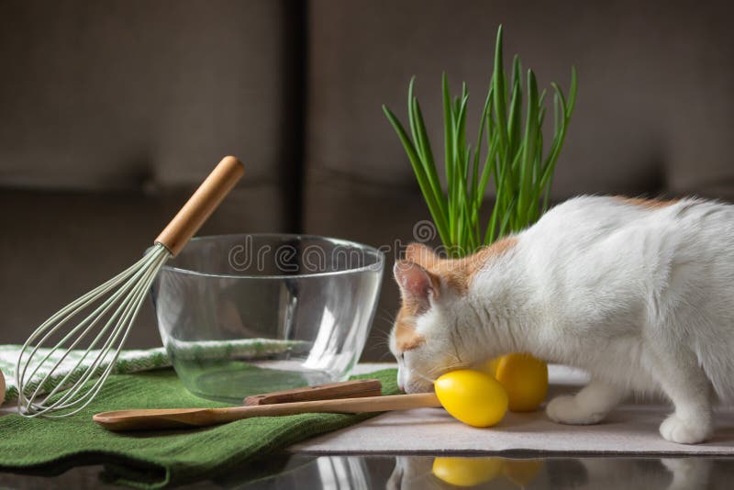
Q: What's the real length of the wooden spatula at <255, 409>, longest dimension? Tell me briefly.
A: Around 24.6 centimetres, longest side.
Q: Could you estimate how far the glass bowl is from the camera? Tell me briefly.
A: 101.0 centimetres.
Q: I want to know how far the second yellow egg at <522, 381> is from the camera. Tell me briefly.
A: I'd say 97.7 centimetres.
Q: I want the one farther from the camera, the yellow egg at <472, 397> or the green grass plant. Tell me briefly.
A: It would be the green grass plant.
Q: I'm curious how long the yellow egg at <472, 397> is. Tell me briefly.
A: 5.6 centimetres or so.
